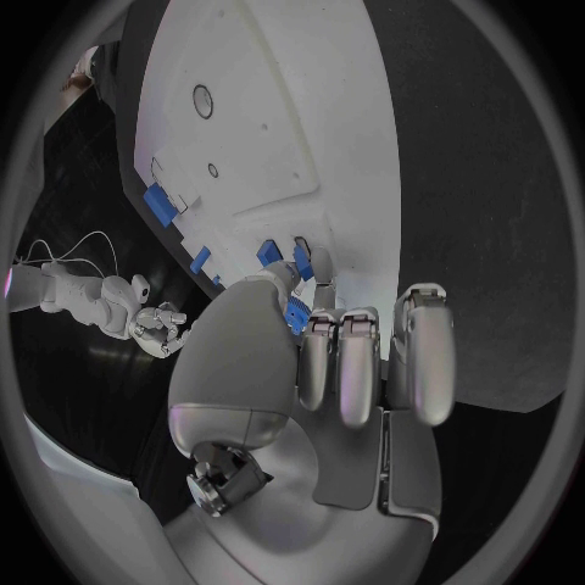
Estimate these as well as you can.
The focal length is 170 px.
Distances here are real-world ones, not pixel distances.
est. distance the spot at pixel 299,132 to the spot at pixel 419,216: 8 centimeters.
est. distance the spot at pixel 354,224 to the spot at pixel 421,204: 5 centimeters.
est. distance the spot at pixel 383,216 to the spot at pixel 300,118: 7 centimeters.
